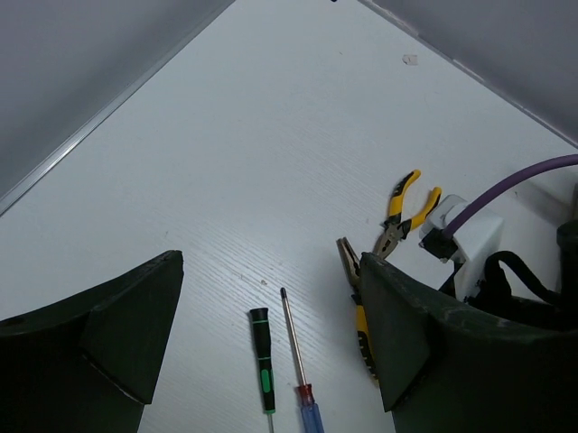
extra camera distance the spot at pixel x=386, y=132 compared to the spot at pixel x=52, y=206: 14.3 cm
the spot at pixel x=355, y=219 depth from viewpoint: 43.6 cm
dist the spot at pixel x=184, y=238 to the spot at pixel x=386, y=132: 31.5 cm
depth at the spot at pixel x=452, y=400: 6.9 cm
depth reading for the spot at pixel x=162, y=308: 12.6 cm
